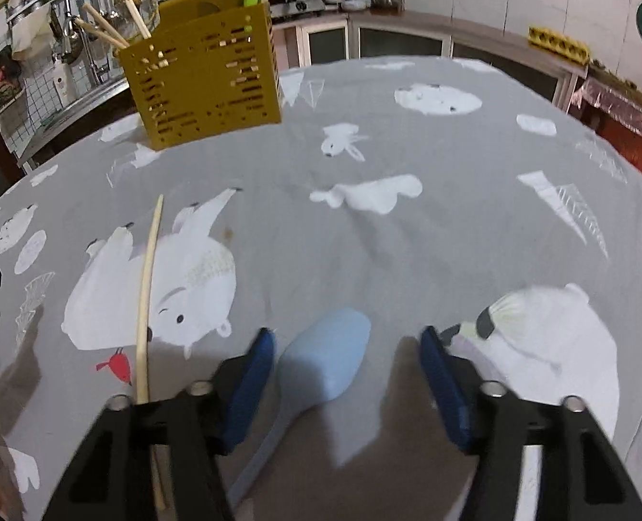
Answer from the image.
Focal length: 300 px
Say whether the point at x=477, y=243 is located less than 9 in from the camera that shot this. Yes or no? yes
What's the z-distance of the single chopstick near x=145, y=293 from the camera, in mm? about 161 mm
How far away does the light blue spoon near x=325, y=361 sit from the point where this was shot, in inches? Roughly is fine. about 5 in
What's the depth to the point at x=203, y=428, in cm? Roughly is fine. about 6 cm
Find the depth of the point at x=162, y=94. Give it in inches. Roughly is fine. about 9 in
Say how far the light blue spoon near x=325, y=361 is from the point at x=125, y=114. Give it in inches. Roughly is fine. about 45 in
